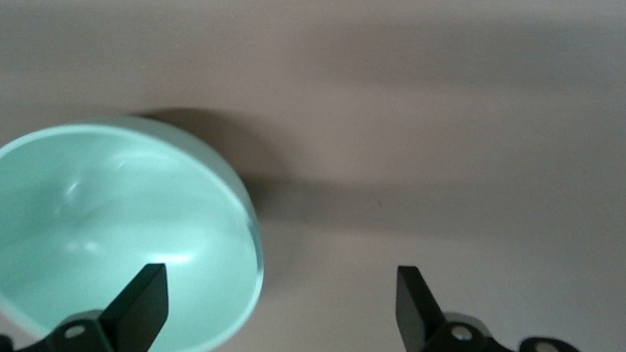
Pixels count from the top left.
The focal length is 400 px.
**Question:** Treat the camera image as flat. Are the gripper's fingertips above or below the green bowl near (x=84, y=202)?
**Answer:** below

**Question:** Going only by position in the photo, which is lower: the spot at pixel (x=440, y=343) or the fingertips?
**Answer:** the spot at pixel (x=440, y=343)

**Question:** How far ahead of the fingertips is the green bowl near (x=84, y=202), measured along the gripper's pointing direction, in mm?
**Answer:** 67

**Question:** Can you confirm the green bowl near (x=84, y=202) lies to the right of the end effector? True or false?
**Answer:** false

